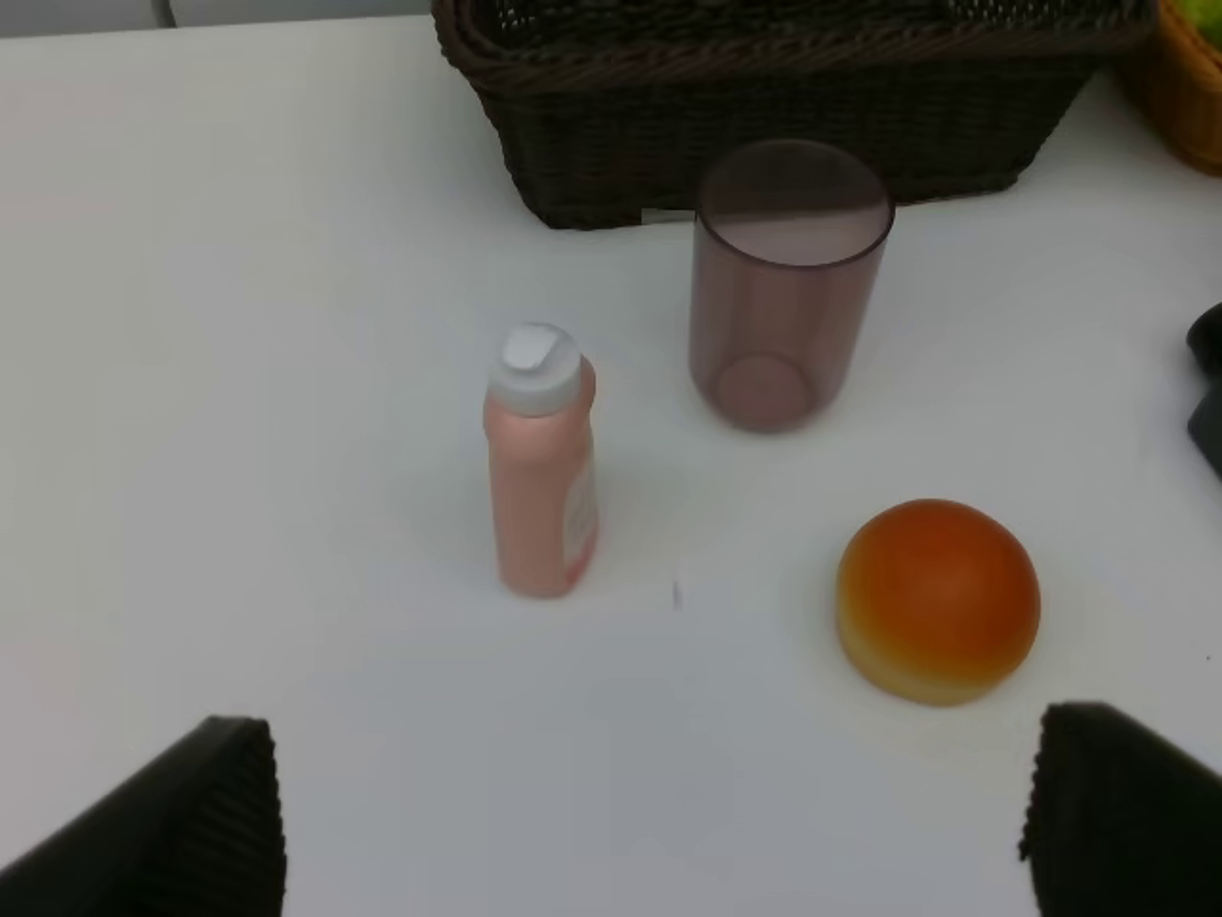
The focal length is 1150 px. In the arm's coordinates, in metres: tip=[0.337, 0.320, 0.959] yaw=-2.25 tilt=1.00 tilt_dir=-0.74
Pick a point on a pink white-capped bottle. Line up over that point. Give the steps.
Pink white-capped bottle: pixel (543, 469)
Going straight down, the gripper lands: below the picture
Offset right in the picture ≈ -0.011 m
Offset up in the picture ≈ 0.153 m
Picture right, in the arm's axes = (cos(yaw), sin(yaw)) = (cos(-2.25), sin(-2.25)) = (-0.628, -0.778)
Picture up, in the arm's axes = (-sin(yaw), cos(yaw)) = (0.778, -0.628)
Move = offset right · picture right + offset up · picture up = -0.011 · (-0.628, -0.778) + 0.153 · (0.778, -0.628) = (0.126, -0.088) m
New position = tip + move = (0.337, 0.320) + (0.126, -0.088) = (0.463, 0.232) m
Length of the move = √(0.126² + (-0.088)²) = 0.154 m
Already lined up (within 0.02 m)? 0.154 ≥ 0.02, so no
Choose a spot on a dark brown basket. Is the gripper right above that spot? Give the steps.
Dark brown basket: pixel (762, 115)
Going straight down, the gripper lands: below the picture
Offset right in the picture ≈ 0.075 m
Offset up in the picture ≈ 0.348 m
Picture right, in the arm's axes = (cos(yaw), sin(yaw)) = (cos(-2.25), sin(-2.25)) = (-0.628, -0.778)
Picture up, in the arm's axes = (-sin(yaw), cos(yaw)) = (0.778, -0.628)
Move = offset right · picture right + offset up · picture up = 0.075 · (-0.628, -0.778) + 0.348 · (0.778, -0.628) = (0.224, -0.277) m
New position = tip + move = (0.337, 0.320) + (0.224, -0.277) = (0.561, 0.043) m
Length of the move = √(0.224² + (-0.277)²) = 0.356 m
Lined up (within 0.02 m)? 0.356 ≥ 0.02, so no
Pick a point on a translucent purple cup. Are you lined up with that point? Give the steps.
Translucent purple cup: pixel (791, 287)
Going straight down, the gripper lands: below the picture
Offset right in the picture ≈ 0.069 m
Offset up in the picture ≈ 0.222 m
Picture right, in the arm's axes = (cos(yaw), sin(yaw)) = (cos(-2.25), sin(-2.25)) = (-0.628, -0.778)
Picture up, in the arm's axes = (-sin(yaw), cos(yaw)) = (0.778, -0.628)
Move = offset right · picture right + offset up · picture up = 0.069 · (-0.628, -0.778) + 0.222 · (0.778, -0.628) = (0.129, -0.193) m
New position = tip + move = (0.337, 0.320) + (0.129, -0.193) = (0.466, 0.127) m
Length of the move = √(0.129² + (-0.193)²) = 0.232 m
Lined up (within 0.02 m)? 0.232 ≥ 0.02, so no
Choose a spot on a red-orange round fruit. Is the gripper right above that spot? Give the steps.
Red-orange round fruit: pixel (938, 598)
Going straight down, the gripper lands: below the picture
Offset right in the picture ≈ 0.117 m
Offset up in the picture ≈ 0.128 m
Picture right, in the arm's axes = (cos(yaw), sin(yaw)) = (cos(-2.25), sin(-2.25)) = (-0.628, -0.778)
Picture up, in the arm's axes = (-sin(yaw), cos(yaw)) = (0.778, -0.628)
Move = offset right · picture right + offset up · picture up = 0.117 · (-0.628, -0.778) + 0.128 · (0.778, -0.628) = (0.026, -0.171) m
New position = tip + move = (0.337, 0.320) + (0.026, -0.171) = (0.363, 0.149) m
Length of the move = √(0.026² + (-0.171)²) = 0.173 m
Lined up (within 0.02 m)? 0.173 ≥ 0.02, so no
